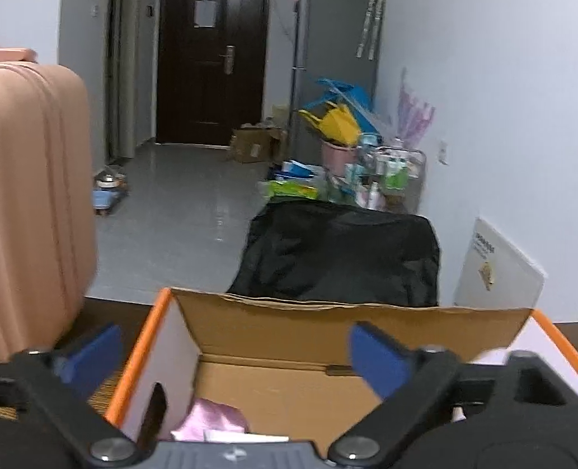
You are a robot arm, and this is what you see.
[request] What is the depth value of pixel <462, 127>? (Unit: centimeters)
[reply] roughly 146.5cm
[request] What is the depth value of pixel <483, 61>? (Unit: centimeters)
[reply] roughly 127.5cm
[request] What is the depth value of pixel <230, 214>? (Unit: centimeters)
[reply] roughly 272.3cm
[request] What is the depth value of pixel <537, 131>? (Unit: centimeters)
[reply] roughly 99.6cm
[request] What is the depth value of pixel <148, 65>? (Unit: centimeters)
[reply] roughly 387.2cm
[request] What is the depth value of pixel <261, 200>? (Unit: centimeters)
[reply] roughly 302.0cm
